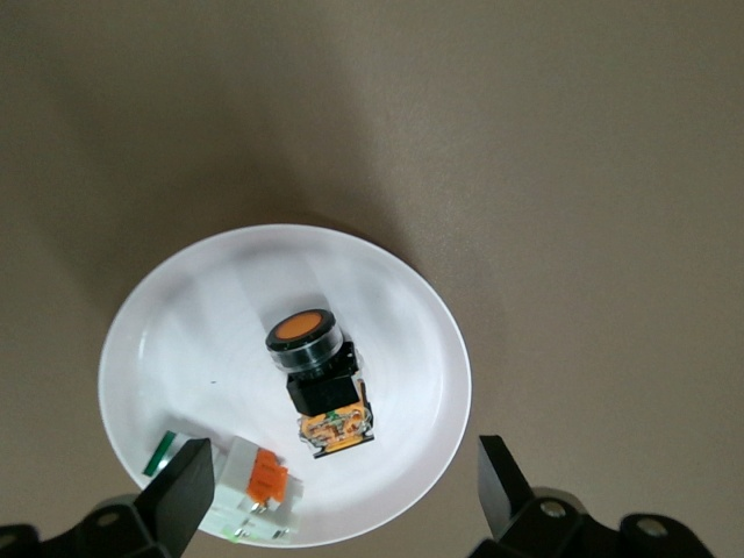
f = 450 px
Prompt: Should the TCP slide left or right to align with the white plate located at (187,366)? Tell me briefly.
Response: Easy: left.

Prompt: camera to the white plate distance pls
I need it in millimeters. Tell me briefly.
Response: Estimated at 232 millimeters.

